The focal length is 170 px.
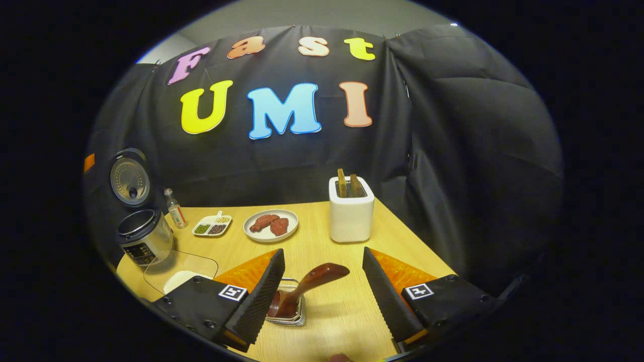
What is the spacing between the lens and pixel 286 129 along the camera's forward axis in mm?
748

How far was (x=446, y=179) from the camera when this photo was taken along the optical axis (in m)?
0.61

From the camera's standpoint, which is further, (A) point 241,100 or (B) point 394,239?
(A) point 241,100

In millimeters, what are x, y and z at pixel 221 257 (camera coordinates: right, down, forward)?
(-307, 253, 366)

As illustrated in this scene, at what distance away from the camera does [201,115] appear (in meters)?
0.59

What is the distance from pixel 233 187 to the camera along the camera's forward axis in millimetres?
766

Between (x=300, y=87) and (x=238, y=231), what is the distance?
2.657ft

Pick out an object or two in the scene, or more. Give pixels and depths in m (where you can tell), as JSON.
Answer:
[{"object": "chopstick holder", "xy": [290, 309]}, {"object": "wooden table", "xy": [322, 241], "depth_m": 0.457}]

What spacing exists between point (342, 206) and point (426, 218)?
22.59 inches

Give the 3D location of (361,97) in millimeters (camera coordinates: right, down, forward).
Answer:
(218, -550, 772)

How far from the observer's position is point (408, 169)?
0.86m

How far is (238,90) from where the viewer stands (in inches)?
24.38

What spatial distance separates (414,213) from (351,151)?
530mm

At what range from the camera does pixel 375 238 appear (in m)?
0.45

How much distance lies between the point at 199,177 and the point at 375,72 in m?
1.26

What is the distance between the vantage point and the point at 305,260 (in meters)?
0.38

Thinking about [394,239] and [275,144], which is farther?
[275,144]

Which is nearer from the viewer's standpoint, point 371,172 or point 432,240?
point 432,240
